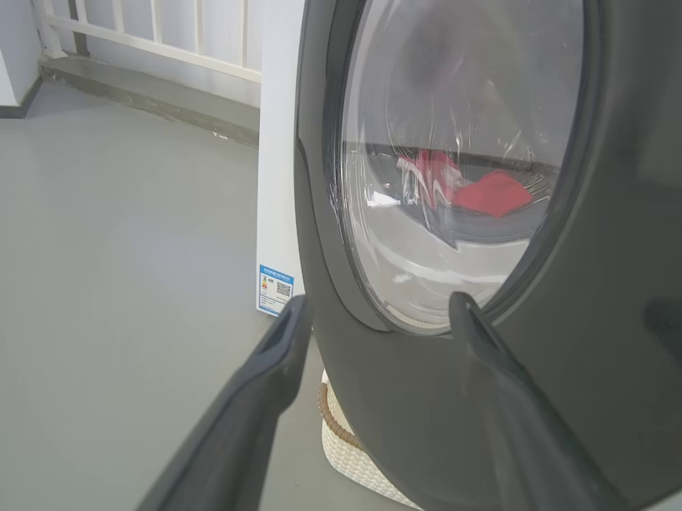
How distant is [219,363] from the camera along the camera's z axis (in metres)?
0.621

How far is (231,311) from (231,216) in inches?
12.78

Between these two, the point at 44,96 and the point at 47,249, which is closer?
the point at 47,249

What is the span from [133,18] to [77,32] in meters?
0.256

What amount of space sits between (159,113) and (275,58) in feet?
3.724

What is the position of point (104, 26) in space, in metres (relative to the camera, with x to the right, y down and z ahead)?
(-0.873, -0.847, 1.309)

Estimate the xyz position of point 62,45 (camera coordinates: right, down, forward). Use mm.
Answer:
(-1097, -828, 1402)

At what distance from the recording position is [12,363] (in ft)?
1.821

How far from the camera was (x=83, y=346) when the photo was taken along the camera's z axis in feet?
1.965

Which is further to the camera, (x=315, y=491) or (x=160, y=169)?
(x=160, y=169)

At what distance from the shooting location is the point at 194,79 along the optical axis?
4.507 ft

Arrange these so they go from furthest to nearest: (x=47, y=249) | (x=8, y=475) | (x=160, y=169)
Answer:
(x=160, y=169) → (x=47, y=249) → (x=8, y=475)

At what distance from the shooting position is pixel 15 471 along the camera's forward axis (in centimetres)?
44.2

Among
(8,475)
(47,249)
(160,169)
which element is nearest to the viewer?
(8,475)

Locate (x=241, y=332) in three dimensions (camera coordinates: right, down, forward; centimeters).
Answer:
(-18.6, 14.7, 68.0)

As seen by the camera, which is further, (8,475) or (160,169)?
(160,169)

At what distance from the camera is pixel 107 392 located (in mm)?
546

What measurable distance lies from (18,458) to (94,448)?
0.085m

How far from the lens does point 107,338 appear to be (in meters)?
0.622

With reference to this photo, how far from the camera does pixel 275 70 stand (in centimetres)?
43.2

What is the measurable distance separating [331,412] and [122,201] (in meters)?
0.818

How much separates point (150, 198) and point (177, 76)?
700mm

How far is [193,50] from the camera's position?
1245 millimetres
